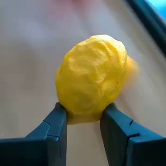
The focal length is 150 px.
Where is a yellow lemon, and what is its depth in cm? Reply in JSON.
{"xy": [91, 76], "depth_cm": 8.8}
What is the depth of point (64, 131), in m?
0.066
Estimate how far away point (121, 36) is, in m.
0.246
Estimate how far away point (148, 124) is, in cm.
18.6
